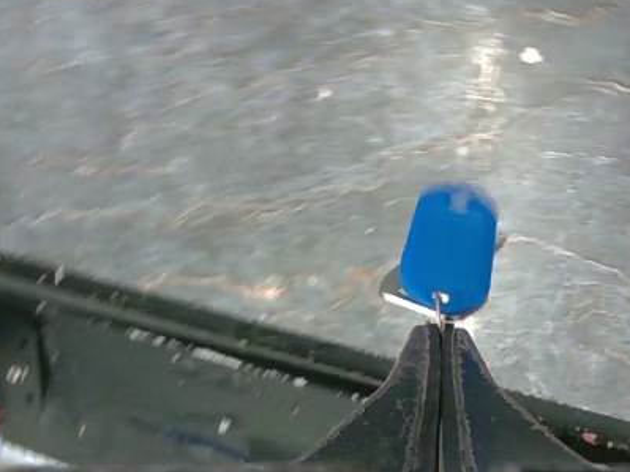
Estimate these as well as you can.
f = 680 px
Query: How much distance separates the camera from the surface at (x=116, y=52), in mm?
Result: 384 mm
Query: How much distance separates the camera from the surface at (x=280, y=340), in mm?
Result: 374 mm
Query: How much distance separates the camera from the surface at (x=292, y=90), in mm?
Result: 332 mm
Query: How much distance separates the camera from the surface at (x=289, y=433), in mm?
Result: 379 mm
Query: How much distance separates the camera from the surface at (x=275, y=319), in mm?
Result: 370 mm
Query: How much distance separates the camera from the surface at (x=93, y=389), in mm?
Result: 455 mm
